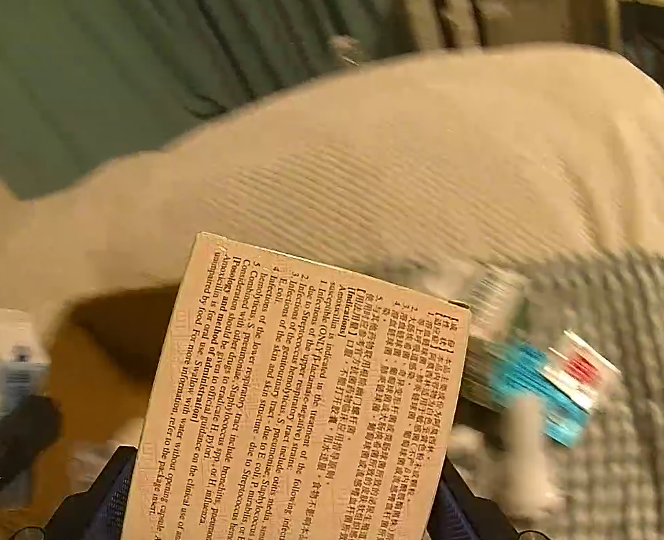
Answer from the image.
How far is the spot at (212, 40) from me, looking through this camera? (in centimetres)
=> 207.1 cm
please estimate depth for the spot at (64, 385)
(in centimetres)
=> 37.9 cm
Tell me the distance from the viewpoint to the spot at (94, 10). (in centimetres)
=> 126.3 cm
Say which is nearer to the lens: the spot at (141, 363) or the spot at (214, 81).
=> the spot at (141, 363)
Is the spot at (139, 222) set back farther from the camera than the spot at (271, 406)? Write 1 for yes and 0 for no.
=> 1
